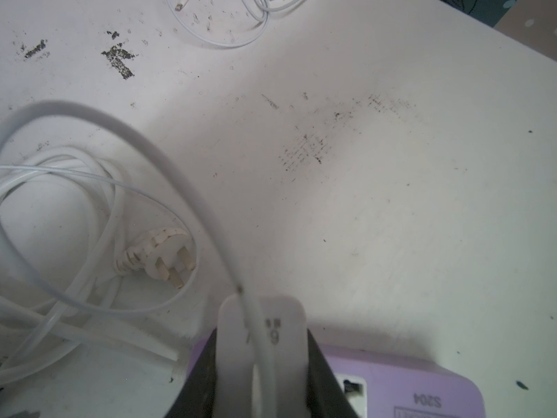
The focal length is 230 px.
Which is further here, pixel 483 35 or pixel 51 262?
pixel 483 35

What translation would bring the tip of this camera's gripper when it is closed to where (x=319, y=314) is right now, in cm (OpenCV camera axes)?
(3.6, 2.0, 7.4)

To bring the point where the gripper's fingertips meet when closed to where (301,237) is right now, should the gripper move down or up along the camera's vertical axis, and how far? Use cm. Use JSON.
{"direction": "up", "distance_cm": 2.9}

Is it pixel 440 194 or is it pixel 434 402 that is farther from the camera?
pixel 440 194

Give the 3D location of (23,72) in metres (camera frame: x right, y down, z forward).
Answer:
(-0.255, -0.128, 0.213)

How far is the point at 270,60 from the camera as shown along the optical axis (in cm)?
23.2

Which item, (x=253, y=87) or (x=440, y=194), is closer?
(x=440, y=194)

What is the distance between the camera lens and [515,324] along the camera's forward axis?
0.574 ft

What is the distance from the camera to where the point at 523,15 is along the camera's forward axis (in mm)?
292

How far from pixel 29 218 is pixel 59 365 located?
4.28 inches

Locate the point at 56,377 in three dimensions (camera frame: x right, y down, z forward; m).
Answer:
(-0.147, 0.105, 0.146)

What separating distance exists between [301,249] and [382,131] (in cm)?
12.4

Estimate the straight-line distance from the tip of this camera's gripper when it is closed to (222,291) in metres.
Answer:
0.08

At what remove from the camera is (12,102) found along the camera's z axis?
0.665 ft

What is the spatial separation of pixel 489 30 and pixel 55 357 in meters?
0.47

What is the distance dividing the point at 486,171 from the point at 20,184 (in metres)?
0.39

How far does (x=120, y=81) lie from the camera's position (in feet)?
0.71

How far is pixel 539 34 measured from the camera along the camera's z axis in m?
0.30

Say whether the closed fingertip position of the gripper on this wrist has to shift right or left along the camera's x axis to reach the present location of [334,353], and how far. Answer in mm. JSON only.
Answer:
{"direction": "right", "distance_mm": 41}

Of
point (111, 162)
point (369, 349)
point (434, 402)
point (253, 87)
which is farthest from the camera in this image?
point (253, 87)

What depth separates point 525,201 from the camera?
20.2 cm

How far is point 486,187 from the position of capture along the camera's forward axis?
20.4cm

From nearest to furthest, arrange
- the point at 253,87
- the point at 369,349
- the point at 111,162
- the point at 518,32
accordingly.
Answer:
the point at 369,349, the point at 111,162, the point at 253,87, the point at 518,32

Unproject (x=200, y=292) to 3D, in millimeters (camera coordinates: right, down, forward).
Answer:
(-57, 56, 167)

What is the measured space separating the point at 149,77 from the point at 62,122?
8.8 centimetres

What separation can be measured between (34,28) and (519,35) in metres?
0.56

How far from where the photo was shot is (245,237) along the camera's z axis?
0.592ft
